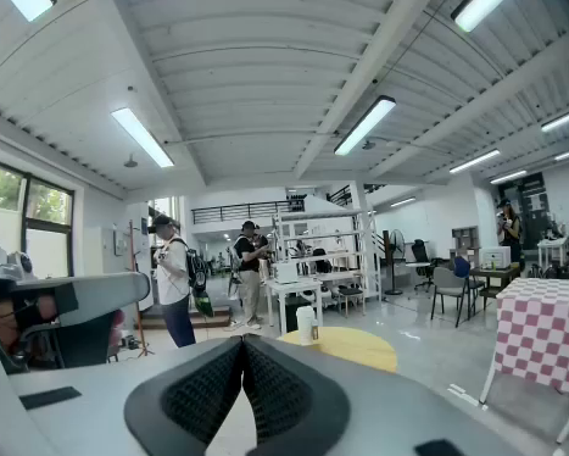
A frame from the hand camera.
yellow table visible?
yes
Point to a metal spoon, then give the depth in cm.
This image doesn't seem to have a metal spoon in it.
